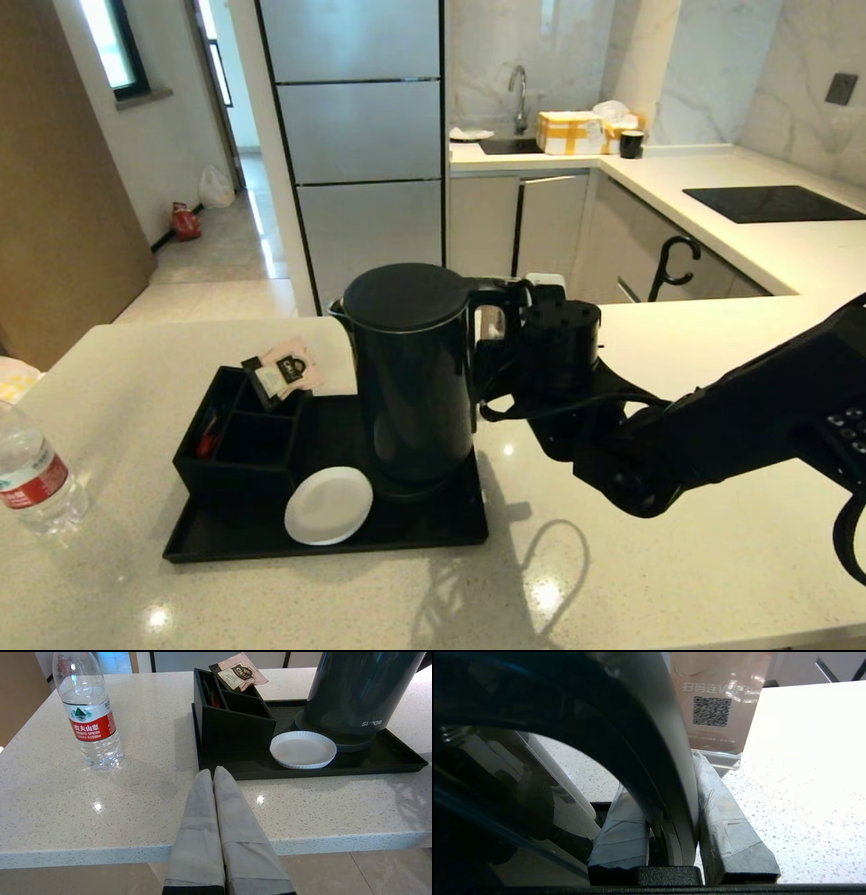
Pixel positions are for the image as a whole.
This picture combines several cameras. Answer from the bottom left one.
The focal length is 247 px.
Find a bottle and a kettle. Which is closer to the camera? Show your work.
Bottle: at (89, 716), depth ~ 30.0 cm
Kettle: at (356, 690), depth ~ 36.1 cm
Comparison: 30.0 < 36.1
Closer to the camera: bottle
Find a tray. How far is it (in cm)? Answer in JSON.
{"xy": [325, 771], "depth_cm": 36.9}
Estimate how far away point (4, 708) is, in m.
1.723
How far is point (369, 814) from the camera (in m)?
0.328
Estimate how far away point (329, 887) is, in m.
1.156
